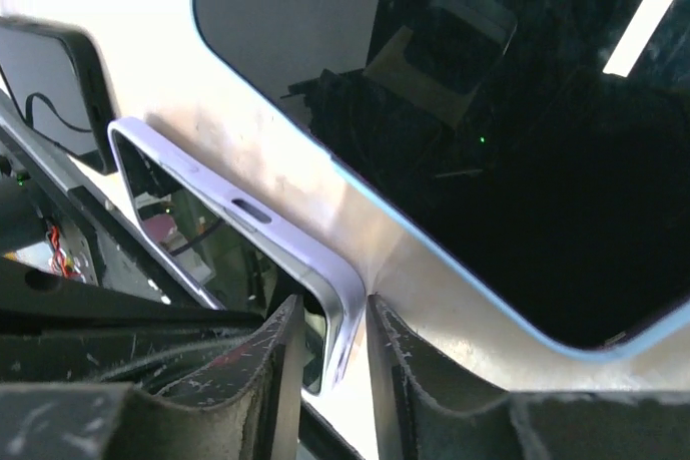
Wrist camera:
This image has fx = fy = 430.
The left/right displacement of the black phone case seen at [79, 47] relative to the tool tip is 13.0cm left.
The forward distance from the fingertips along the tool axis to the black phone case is 13.2cm.
